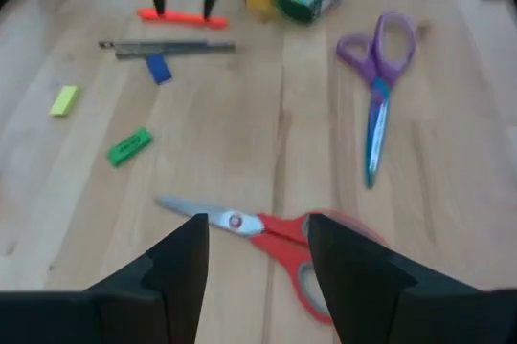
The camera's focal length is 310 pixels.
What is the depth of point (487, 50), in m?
0.300
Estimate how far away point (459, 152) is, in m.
0.254
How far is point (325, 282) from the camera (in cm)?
9.3
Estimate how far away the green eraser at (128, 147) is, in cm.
31.0
